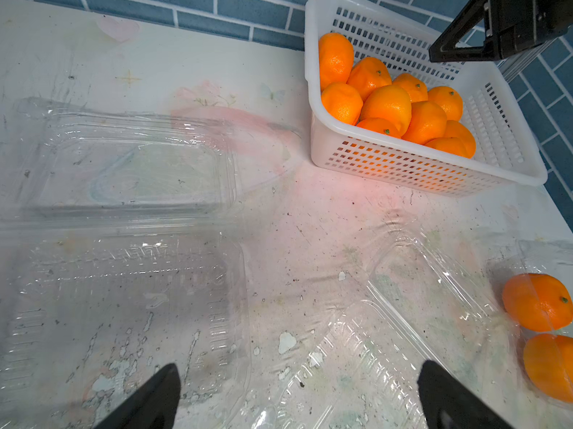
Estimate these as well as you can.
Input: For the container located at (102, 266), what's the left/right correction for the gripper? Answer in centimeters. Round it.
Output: left 19 cm
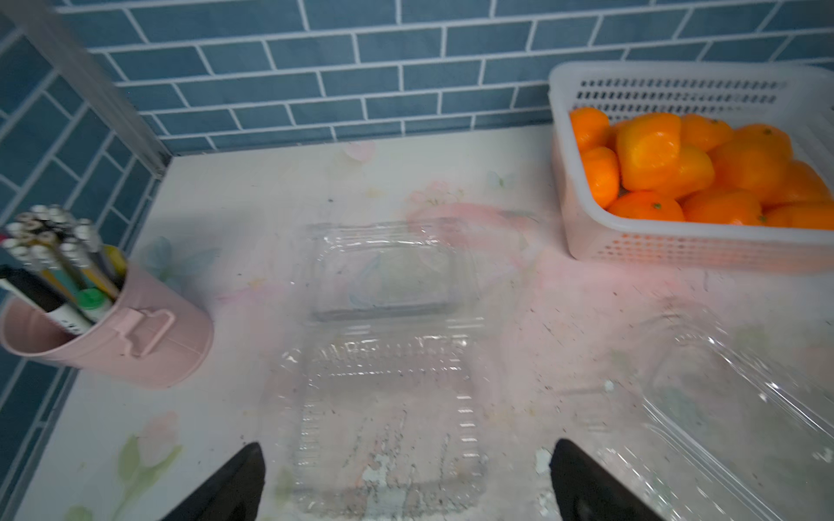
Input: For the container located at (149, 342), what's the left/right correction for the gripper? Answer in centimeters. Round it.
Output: left 23 cm
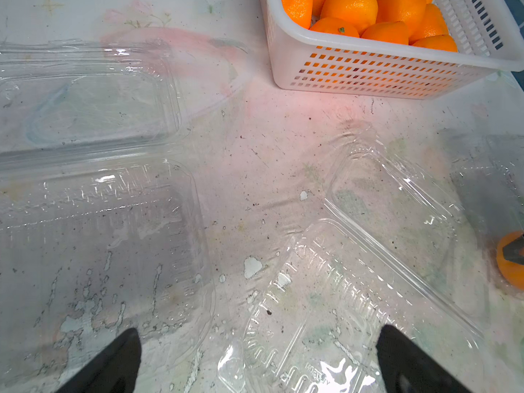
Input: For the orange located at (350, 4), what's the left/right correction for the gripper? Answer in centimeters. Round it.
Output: right 11 cm
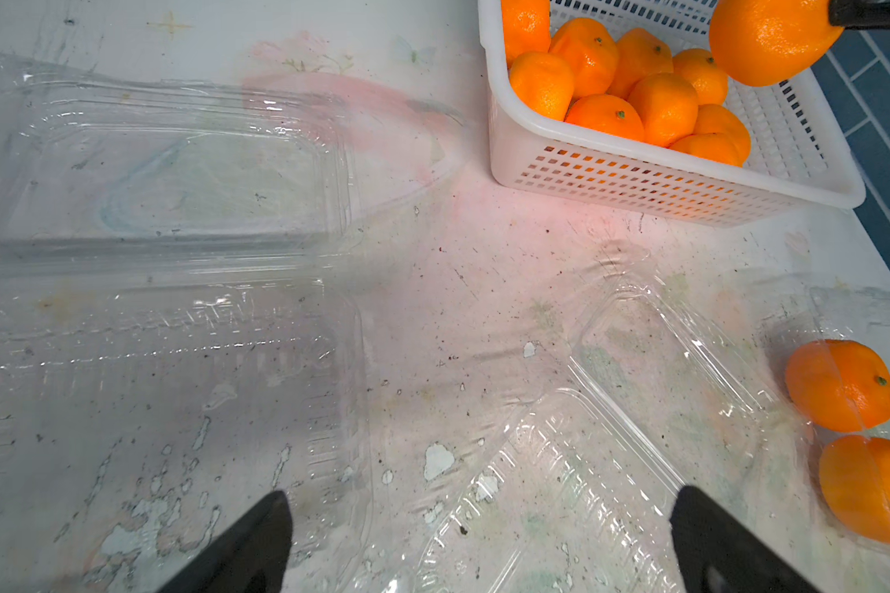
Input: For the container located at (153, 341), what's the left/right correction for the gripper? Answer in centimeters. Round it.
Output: left 19 cm
